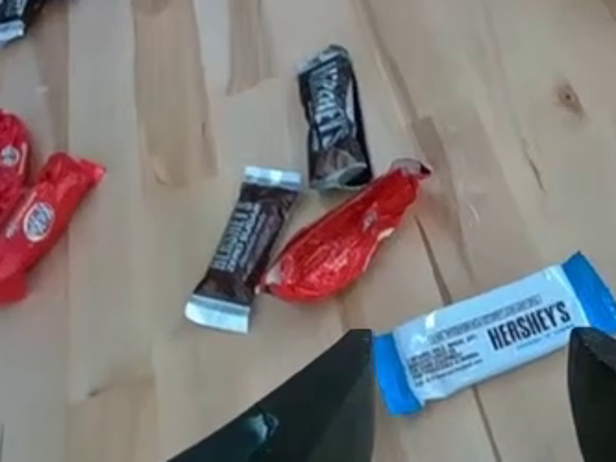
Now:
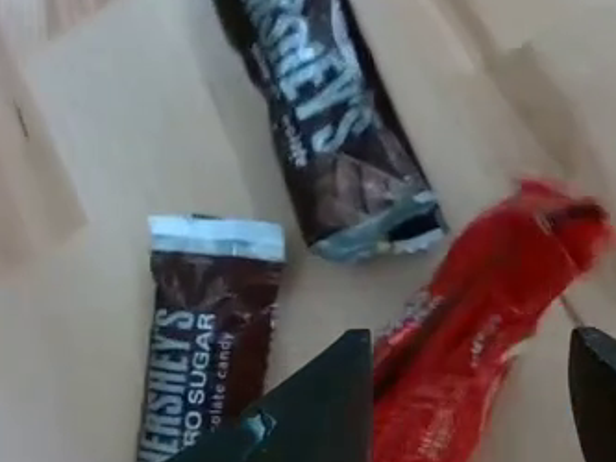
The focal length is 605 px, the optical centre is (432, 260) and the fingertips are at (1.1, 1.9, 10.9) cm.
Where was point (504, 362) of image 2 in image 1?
[380, 239]
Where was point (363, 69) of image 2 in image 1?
[355, 117]
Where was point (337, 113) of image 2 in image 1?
[335, 130]
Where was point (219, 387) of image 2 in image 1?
[254, 235]
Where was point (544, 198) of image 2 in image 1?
[408, 163]
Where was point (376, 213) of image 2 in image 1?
[340, 170]
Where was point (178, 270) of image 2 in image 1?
[252, 190]
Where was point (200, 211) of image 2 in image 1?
[268, 166]
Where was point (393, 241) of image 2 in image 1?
[345, 185]
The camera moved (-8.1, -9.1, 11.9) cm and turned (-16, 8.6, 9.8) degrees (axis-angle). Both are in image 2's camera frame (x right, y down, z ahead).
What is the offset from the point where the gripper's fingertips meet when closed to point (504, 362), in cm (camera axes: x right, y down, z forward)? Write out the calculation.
Match in image 1: (380, 239)
Lens distortion: small
Corrected for the turn = (380, 239) rotated by (16, -8.6, -9.8) degrees = (263, 80)
Disparity in y = 80 - 362 = -282 px
Pixels from centre = 80 - 260 = -180 px
Depth = (focal length * move down - pixels from centre * move ahead) / disparity = (605 * (-9.1) - (-180) * 11.9) / (-282) = (-5505.5 - (-2142)) / (-282) = -3363.5 / (-282) = 11.9 cm
Right of the camera = (x - centre x) * depth / focal length = (504 - 432) * 11.9 / 605 = 1.4 cm
Down from the camera = (y - centre y) * depth / focal length = (362 - 260) * 11.9 / 605 = 2.0 cm
From the fingertips = (right, down, depth) - fingertips = (1.4, 2.0, 11.9) - (1.1, 1.9, 10.9) = (0.3, 0.1, 1.0) cm
Would the fingertips close on that exact spot? maybe
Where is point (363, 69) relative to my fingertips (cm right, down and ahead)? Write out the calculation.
Match in image 1: (355, 117)
Lens distortion: small
Corrected for the turn = (355, 117) rotated by (16, -8.6, -9.8) degrees = (202, -61)
Disparity in x = 202 - 363 = -161 px
Pixels from centre = 202 - 432 = -230 px
Depth = (focal length * move right - pixels from centre * move ahead) / disparity = (605 * (-8.1) - (-230) * 11.9) / (-161) = (-4900.5 - (-2737)) / (-161) = -2163.5 / (-161) = 13.4 cm
Right of the camera = (x - centre x) * depth / focal length = (363 - 432) * 13.4 / 605 = -1.5 cm
Down from the camera = (y - centre y) * depth / focal length = (69 - 260) * 13.4 / 605 = -4.2 cm
From the fingertips = (right, down, depth) - fingertips = (-1.5, -4.2, 13.4) - (1.1, 1.9, 10.9) = (-2.6, -6.1, 2.5) cm
Would the fingertips close on that exact spot? no
